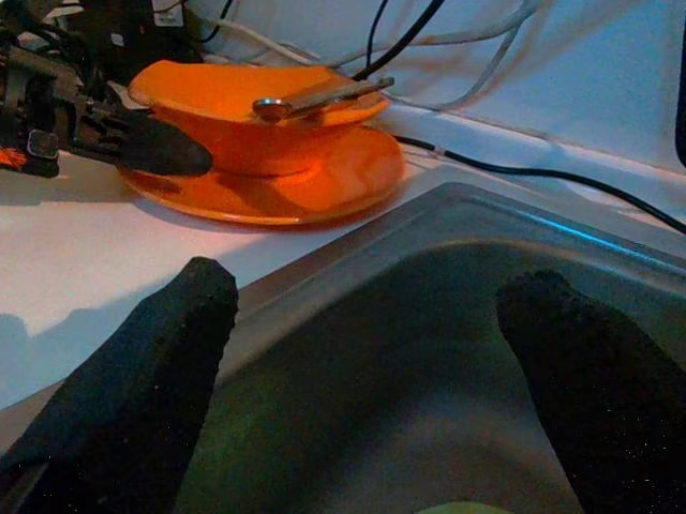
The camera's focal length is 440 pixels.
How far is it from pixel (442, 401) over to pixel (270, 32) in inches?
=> 17.1
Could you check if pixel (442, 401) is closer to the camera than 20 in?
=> Yes
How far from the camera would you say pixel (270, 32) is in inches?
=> 19.6
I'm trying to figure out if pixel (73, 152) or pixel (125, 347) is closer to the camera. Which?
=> pixel (125, 347)
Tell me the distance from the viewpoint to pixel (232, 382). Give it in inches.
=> 6.8
